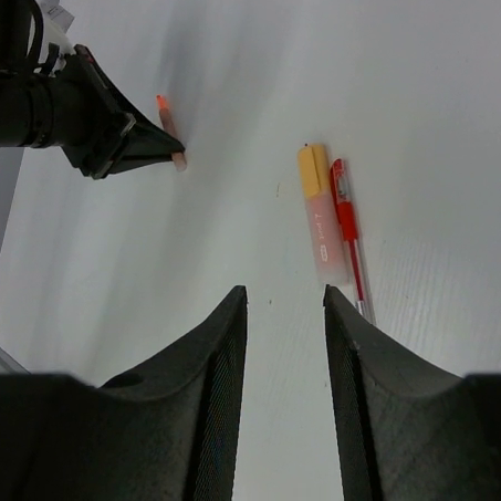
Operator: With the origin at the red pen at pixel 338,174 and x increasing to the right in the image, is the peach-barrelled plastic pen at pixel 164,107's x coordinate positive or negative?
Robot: Negative
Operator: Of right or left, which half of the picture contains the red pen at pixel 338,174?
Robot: Right
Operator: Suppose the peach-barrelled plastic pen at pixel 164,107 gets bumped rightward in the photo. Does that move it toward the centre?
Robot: Yes
